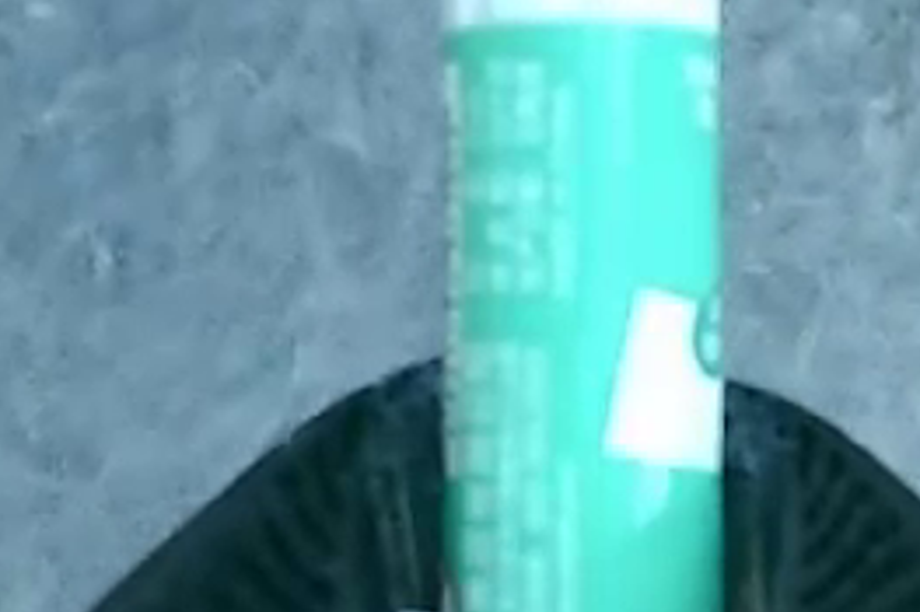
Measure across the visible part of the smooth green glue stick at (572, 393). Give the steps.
Real size: about 1.9 cm
Edge pixels: (449, 393), (722, 393)
Size in pixels = 722 - 449 = 273 px
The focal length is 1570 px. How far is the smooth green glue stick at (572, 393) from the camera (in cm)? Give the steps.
Distance from the camera = focal length * real size / size in pixels = 1570 * 1.9 / 273 = 10.9 cm
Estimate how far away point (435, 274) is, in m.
0.223
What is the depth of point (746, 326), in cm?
22.6
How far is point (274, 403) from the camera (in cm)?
22.9
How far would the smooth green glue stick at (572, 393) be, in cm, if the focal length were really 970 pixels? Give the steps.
Distance from the camera = focal length * real size / size in pixels = 970 * 1.9 / 273 = 6.8 cm
